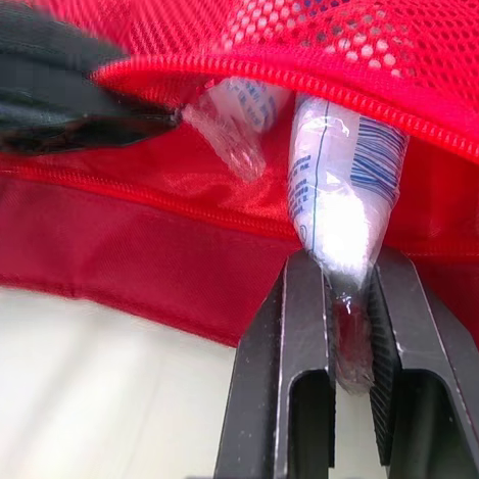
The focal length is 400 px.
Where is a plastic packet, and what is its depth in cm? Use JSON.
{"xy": [236, 110], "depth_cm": 9.4}
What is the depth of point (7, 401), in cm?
12.5
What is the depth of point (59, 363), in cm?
12.4
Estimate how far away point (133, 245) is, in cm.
12.2
